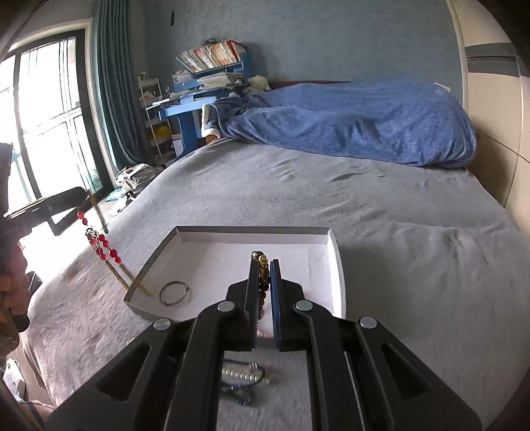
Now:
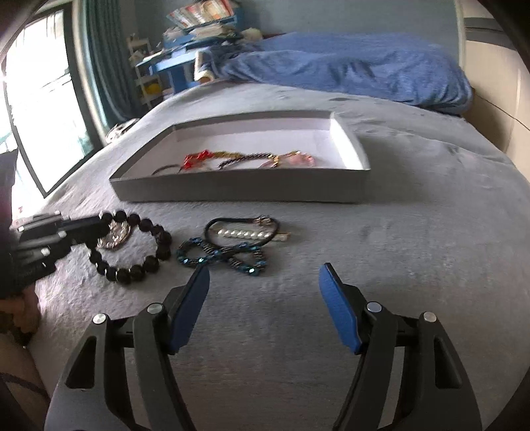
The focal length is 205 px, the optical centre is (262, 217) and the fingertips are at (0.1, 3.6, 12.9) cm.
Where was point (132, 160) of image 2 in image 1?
[141, 276]
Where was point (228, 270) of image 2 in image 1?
[228, 400]
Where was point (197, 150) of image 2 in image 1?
[201, 265]
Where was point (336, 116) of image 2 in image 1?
[332, 231]
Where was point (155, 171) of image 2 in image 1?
[162, 288]
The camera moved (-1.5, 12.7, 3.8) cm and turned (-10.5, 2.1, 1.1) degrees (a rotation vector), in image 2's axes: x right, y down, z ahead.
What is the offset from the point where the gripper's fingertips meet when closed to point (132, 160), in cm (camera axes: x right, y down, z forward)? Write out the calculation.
Same point in image 1: (141, 276)
Lens distortion: too large to triangulate
Depth by eye ≈ 24.6 cm
Right of the camera ≈ -19.0 cm
Down from the camera ≈ -8.3 cm
Offset = (right, down, depth) - fingertips = (-19.0, -8.3, 24.6) - (0.1, 3.6, 12.9) = (-19.1, -11.9, 11.7) cm
Between the fingers? no
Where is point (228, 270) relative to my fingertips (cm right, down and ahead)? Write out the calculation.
Same point in image 1: (228, 400)
Lens distortion: too large to triangulate
Depth by eye ≈ 14.5 cm
Right of the camera = (x - centre x) × depth / focal length = (228 - 262) × 14.5 / 205 = -2.4 cm
Down from the camera = (y - centre y) × depth / focal length = (270 - 217) × 14.5 / 205 = 3.7 cm
Offset = (right, down, depth) - fingertips = (-2.4, 3.7, 14.5) - (0.1, 3.6, 12.9) = (-2.5, 0.1, 1.6) cm
Between the fingers? maybe
